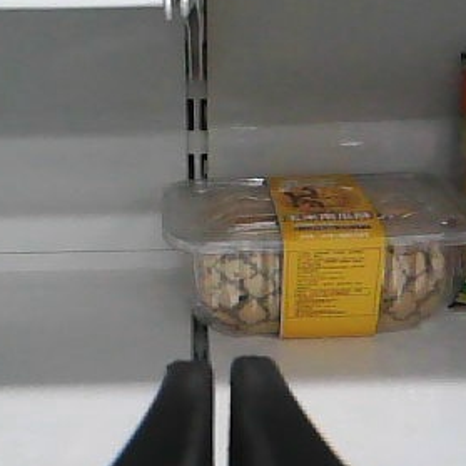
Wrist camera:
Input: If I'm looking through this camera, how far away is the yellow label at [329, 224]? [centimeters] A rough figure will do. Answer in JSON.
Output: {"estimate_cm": 59}
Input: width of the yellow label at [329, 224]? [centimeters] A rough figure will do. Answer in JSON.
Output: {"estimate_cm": 7}
